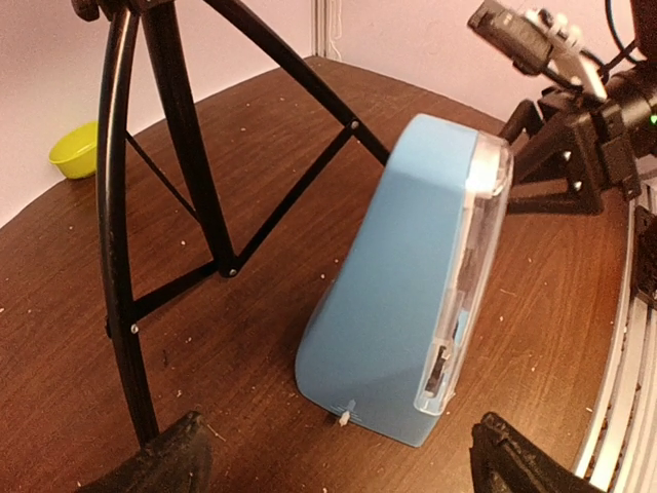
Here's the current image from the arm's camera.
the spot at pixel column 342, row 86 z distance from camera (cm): 58
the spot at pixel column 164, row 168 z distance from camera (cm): 42
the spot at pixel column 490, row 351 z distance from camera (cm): 27
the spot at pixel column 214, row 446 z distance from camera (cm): 22
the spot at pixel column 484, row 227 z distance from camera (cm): 10
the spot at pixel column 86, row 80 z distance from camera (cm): 39
